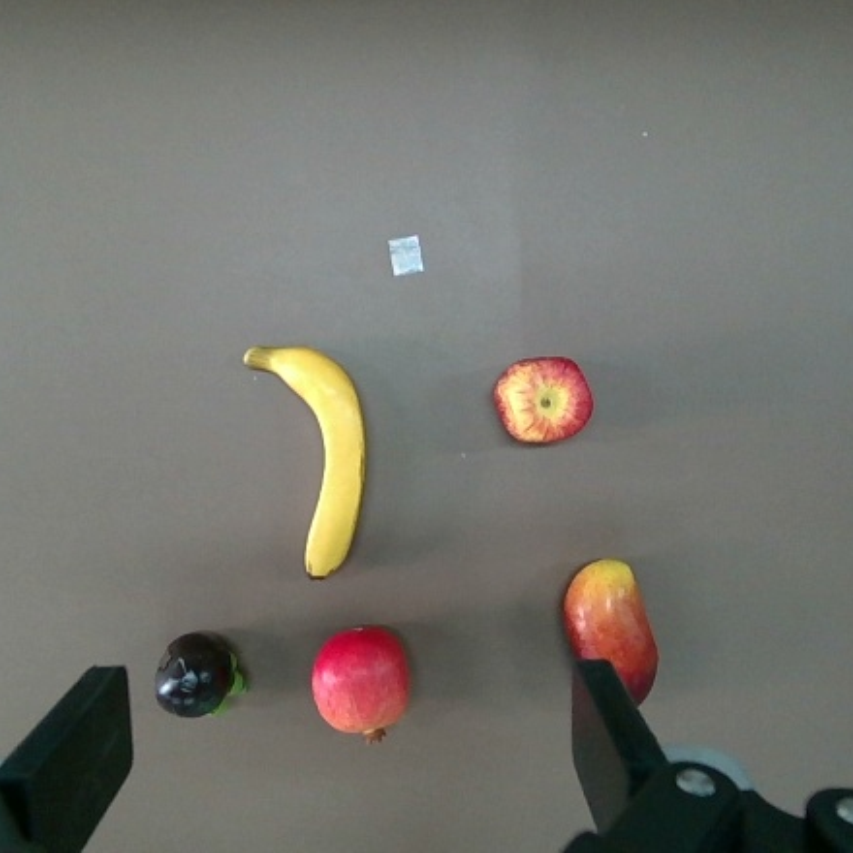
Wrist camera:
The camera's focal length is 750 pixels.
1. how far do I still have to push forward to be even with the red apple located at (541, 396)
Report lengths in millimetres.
397mm.
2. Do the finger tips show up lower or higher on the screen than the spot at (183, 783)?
Higher.
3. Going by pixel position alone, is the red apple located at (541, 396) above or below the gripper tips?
Above.
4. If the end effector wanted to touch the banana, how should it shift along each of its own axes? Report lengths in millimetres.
Left 61mm / up 40mm / forward 426mm.
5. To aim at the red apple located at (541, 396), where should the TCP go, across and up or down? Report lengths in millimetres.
Right 112mm / up 27mm.
